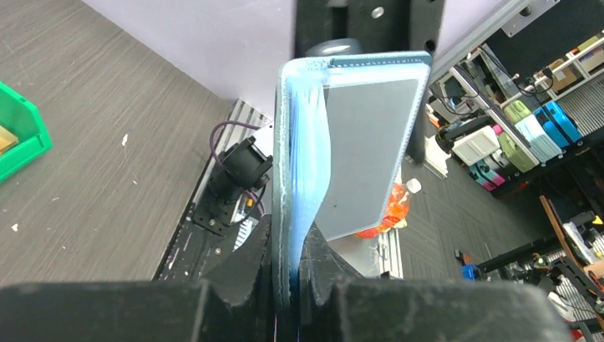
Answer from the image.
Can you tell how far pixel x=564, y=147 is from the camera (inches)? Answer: 161.8
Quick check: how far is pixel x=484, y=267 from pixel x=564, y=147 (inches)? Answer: 75.9
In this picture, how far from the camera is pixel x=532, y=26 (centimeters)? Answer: 83.9
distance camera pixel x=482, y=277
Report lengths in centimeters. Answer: 314.6
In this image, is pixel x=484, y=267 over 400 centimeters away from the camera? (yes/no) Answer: no
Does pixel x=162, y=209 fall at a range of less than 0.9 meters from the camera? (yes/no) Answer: yes
